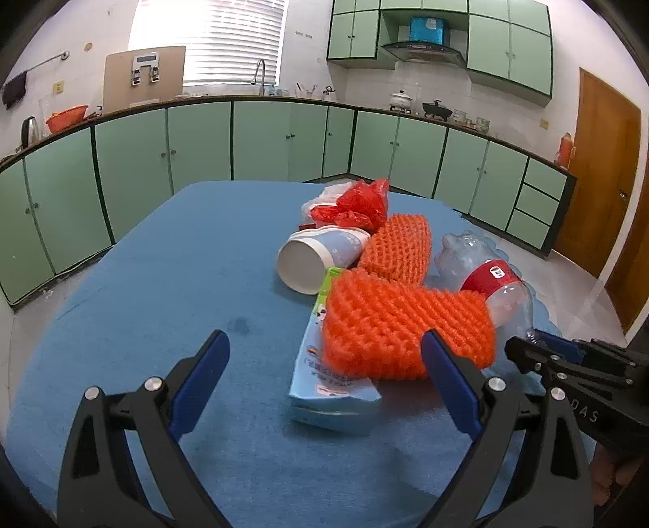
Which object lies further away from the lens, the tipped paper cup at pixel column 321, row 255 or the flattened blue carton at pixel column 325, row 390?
Probably the tipped paper cup.

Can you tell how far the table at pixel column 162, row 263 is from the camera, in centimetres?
Depth: 23.8 centimetres.

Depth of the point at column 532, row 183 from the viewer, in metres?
Depth: 1.397 metres.

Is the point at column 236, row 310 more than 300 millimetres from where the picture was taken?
no

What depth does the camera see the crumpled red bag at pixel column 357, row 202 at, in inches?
The depth is 10.2 inches.

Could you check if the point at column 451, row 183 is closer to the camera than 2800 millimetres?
yes

